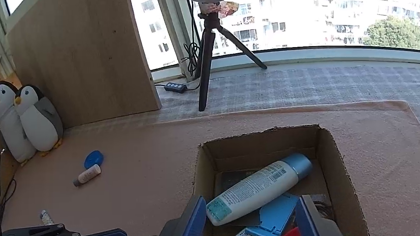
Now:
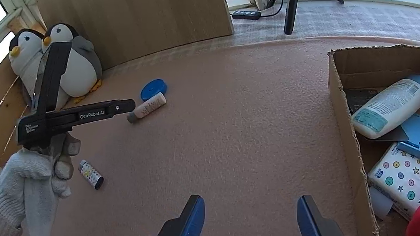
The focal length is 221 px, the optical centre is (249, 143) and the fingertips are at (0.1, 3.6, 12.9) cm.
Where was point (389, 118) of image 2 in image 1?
[234, 208]
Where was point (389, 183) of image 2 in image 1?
out of view
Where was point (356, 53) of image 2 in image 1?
[228, 142]
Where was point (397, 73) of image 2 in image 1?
[278, 152]
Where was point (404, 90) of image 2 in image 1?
[266, 176]
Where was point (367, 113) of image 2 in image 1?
[217, 202]
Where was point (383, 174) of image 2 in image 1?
out of view
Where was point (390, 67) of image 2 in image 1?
[270, 148]
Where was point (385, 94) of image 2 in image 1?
[245, 182]
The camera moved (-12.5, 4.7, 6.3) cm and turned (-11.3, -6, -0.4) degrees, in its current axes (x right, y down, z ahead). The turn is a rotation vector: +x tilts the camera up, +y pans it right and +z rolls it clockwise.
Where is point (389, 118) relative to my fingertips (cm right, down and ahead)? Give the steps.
Same point in image 1: (234, 208)
Lens distortion: too large to triangulate
Estimated depth ≈ 17.9 cm
Right of the camera ≈ 13.2 cm
Down from the camera ≈ -2.4 cm
Offset = (right, down, depth) - fingertips = (13.2, -2.4, 17.9) - (0.1, 3.6, 12.9) = (13.1, -6.0, 5.0) cm
Between the fingers? no
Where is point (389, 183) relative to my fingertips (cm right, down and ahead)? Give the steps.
Same point in image 1: out of view, so can't triangulate
Estimated depth ≈ 16.5 cm
Right of the camera ≈ 12.3 cm
Down from the camera ≈ 3.5 cm
Offset = (right, down, depth) - fingertips = (12.3, 3.5, 16.5) - (0.1, 3.6, 12.9) = (12.2, -0.1, 3.6) cm
Between the fingers? no
